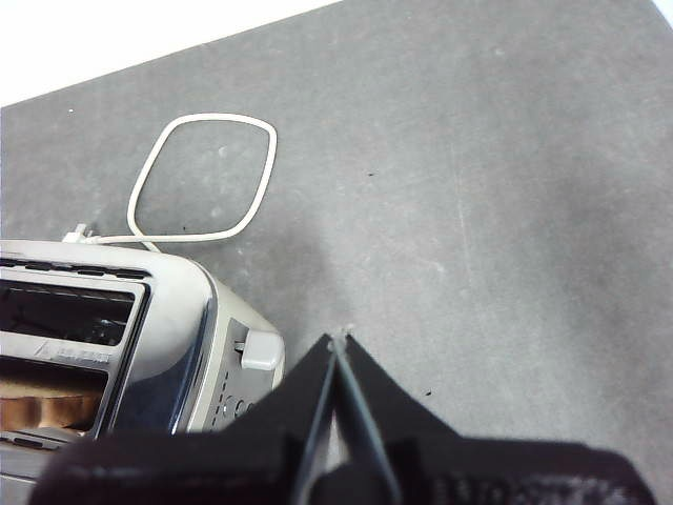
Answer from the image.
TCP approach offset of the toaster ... 6 in
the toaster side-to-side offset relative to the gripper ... 5 in to the left
